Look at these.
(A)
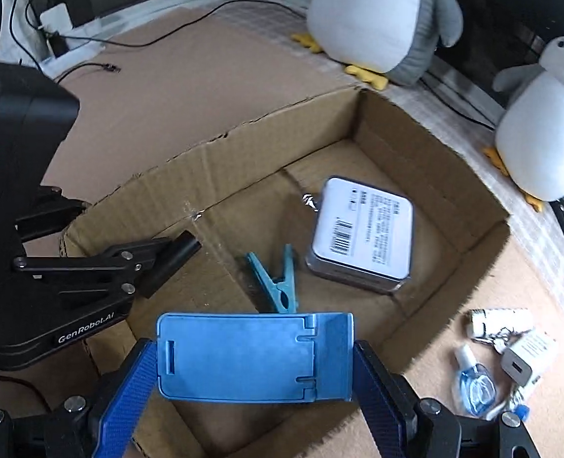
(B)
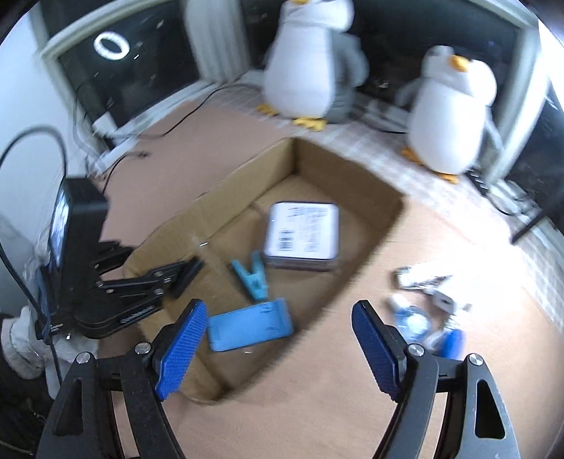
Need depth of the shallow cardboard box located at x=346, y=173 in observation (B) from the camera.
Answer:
24.9 cm
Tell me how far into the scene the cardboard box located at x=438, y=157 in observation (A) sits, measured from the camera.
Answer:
21.3 cm
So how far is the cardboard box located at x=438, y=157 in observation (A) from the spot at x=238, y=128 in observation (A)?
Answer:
15.1 cm
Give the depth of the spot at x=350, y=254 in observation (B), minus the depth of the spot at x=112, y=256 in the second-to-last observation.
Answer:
8.6 cm
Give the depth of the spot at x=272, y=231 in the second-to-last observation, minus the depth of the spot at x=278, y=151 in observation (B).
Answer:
-5.0 cm
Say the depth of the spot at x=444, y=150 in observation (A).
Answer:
20.5 cm
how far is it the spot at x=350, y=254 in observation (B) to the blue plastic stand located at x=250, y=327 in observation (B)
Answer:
12.9 cm
